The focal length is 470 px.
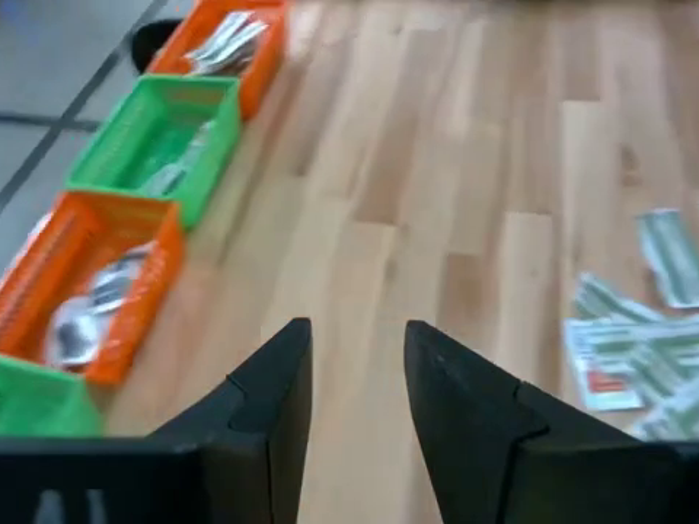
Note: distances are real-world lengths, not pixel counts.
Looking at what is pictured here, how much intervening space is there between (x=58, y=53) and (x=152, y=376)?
253.8 centimetres

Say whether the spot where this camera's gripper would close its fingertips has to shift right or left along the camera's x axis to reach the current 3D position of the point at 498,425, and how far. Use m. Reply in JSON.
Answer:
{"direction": "right", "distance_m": 0.017}

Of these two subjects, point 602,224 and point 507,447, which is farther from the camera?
point 602,224

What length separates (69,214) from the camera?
38.5 cm

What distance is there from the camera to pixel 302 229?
40.8 centimetres

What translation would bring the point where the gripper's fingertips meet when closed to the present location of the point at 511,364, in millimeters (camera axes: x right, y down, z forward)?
(106, 50, 216)

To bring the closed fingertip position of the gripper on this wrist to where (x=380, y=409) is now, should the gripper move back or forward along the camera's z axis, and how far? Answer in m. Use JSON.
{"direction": "forward", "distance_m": 0.207}

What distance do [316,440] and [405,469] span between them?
5.9cm

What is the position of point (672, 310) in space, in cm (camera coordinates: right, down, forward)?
(22.1, 3.4, 33.4)

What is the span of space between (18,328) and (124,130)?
0.205 m

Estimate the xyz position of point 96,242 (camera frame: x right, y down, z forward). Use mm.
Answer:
(-228, -18, 411)

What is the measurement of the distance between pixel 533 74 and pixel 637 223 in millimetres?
196

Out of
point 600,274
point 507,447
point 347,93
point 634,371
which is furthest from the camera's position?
point 347,93

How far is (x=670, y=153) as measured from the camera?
41.3 centimetres

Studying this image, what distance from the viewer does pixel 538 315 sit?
34.3cm

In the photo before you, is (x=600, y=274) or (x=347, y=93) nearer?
(x=600, y=274)

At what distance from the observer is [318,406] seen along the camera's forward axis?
1.054 feet

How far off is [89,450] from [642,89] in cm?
54.7

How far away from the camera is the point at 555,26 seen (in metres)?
0.525

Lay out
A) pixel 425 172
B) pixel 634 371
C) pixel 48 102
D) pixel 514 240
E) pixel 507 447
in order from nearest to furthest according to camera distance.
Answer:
1. pixel 507 447
2. pixel 634 371
3. pixel 514 240
4. pixel 425 172
5. pixel 48 102

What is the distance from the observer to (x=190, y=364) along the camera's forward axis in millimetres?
347

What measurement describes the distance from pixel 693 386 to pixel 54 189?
1.952 metres

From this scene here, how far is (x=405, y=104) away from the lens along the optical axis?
18.99 inches

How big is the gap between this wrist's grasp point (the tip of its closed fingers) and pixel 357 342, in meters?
0.238

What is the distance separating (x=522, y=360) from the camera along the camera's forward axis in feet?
1.072

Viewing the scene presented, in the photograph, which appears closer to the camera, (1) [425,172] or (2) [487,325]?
(2) [487,325]

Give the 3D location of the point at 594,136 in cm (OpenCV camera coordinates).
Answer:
(21.8, -11.2, 43.2)
